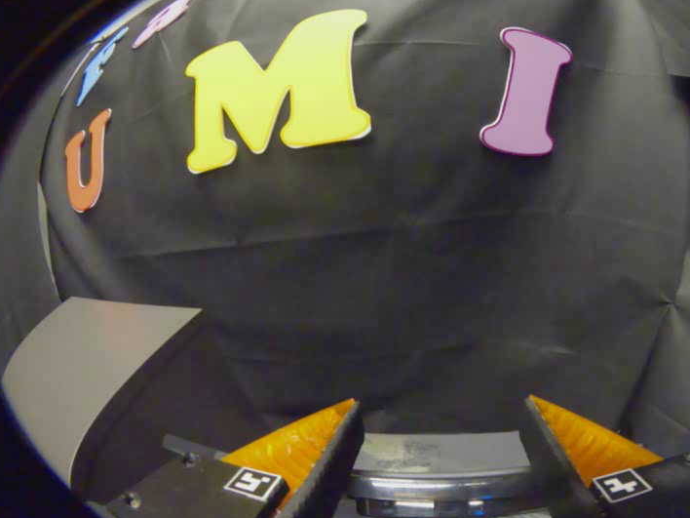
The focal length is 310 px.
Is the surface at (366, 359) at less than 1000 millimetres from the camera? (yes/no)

yes

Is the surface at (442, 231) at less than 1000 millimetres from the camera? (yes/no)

yes

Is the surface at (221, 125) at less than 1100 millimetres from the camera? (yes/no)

yes

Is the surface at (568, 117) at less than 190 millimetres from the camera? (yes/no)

no

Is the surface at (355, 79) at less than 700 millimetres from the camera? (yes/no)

yes

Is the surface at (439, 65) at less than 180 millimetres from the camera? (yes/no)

no

